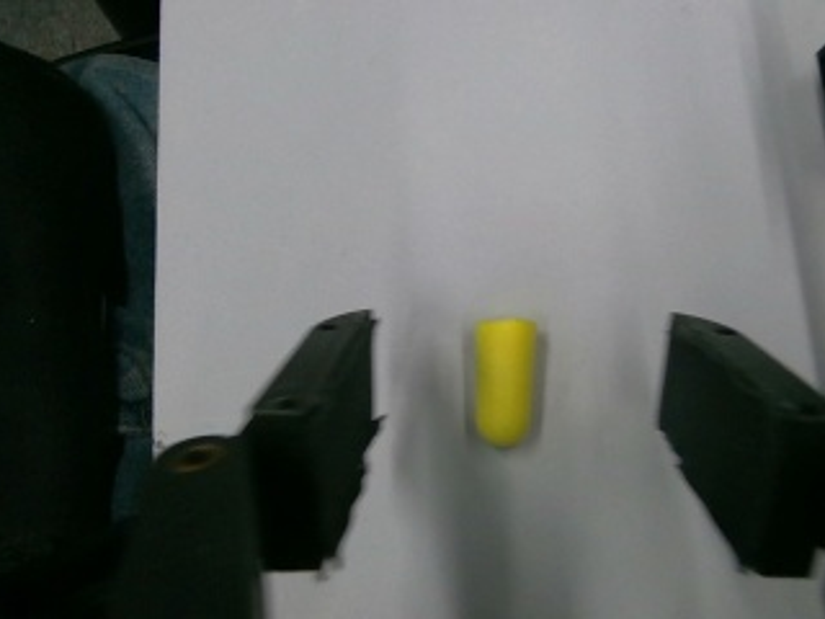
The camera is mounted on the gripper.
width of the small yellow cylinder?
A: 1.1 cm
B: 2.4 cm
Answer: A
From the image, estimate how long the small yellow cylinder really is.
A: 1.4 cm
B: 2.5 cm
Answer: B
